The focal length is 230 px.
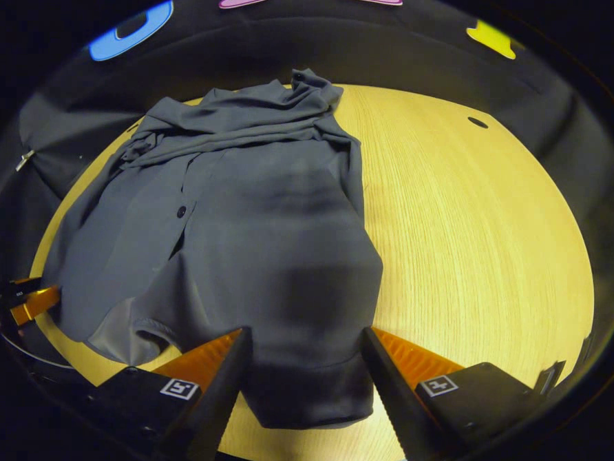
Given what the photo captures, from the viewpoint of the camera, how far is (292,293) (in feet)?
0.506

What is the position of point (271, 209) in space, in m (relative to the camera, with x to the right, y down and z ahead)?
(-0.033, -0.022, 0.202)

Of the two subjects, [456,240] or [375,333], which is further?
[456,240]

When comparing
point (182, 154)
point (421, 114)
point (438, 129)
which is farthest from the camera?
point (421, 114)

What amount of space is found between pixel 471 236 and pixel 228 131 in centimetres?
35.7

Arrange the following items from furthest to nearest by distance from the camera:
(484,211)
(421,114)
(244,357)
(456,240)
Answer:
(421,114) → (484,211) → (456,240) → (244,357)

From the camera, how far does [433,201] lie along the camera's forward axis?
0.212 meters

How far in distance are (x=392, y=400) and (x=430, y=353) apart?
4.2 centimetres

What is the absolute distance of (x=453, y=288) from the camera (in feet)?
0.504

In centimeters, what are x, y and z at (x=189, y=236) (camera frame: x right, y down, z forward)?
(-11.3, 0.5, 19.1)

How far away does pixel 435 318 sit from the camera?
14.1cm

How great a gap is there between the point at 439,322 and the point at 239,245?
0.182 m

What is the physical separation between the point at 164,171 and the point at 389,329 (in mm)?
340

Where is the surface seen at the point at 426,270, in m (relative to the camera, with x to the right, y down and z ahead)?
(0.102, 0.037, 0.166)

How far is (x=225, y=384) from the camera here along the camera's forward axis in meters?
0.074

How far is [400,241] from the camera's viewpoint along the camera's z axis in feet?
0.607

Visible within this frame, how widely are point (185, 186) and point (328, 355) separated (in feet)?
0.821

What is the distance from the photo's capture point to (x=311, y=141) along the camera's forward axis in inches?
10.54

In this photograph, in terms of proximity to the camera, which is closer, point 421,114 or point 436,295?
point 436,295

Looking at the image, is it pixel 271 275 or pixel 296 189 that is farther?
pixel 296 189

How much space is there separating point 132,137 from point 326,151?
1.201 feet

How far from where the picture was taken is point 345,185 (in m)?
0.209

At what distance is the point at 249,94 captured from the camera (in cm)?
42.2
